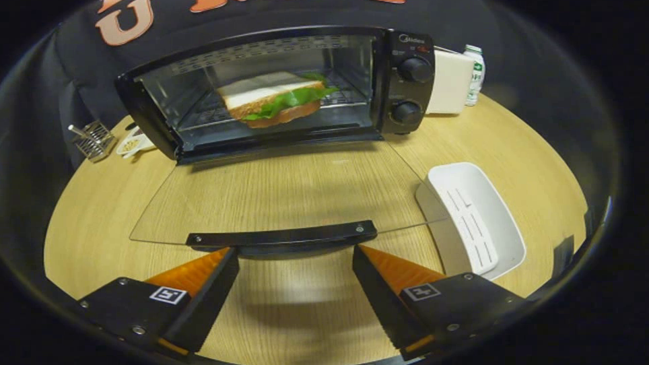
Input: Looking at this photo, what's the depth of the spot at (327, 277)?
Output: roughly 18.6 centimeters
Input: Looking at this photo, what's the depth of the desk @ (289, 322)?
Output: roughly 15.4 centimeters
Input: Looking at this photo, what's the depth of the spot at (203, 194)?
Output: roughly 25.9 centimeters
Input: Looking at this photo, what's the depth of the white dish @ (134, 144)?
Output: roughly 35.3 centimeters
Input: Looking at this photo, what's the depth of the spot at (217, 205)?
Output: roughly 24.6 centimeters
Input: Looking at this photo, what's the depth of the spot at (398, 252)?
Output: roughly 20.0 centimeters
